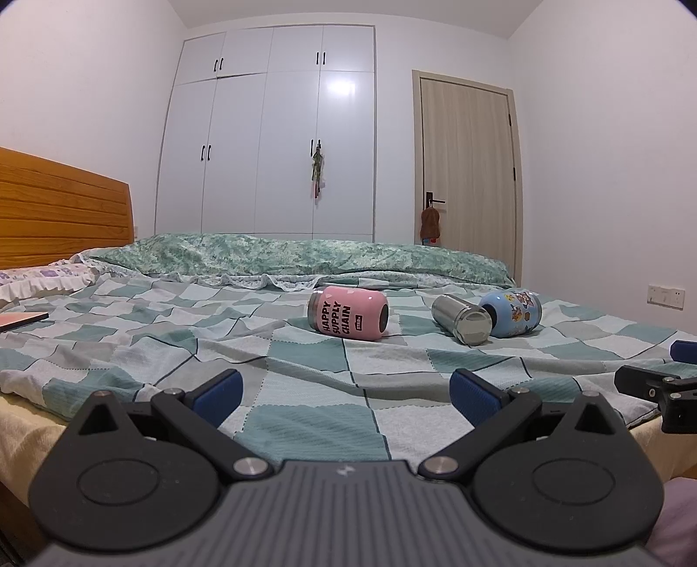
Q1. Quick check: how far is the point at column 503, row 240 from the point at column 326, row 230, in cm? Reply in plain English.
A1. In the real scene, the point at column 503, row 240 and the point at column 326, row 230 are separated by 142.2 cm, point to point.

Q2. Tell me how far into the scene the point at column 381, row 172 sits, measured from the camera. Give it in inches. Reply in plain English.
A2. The point at column 381, row 172 has a depth from the camera of 90.8 in.

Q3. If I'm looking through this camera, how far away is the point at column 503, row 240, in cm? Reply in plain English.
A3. Seen from the camera, the point at column 503, row 240 lies at a depth of 240.5 cm.

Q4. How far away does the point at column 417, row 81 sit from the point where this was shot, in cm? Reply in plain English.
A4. The point at column 417, row 81 lies at roughly 223.3 cm from the camera.

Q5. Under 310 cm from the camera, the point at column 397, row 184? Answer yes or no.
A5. yes

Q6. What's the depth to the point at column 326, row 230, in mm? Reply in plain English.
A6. The point at column 326, row 230 sits 2334 mm from the camera.

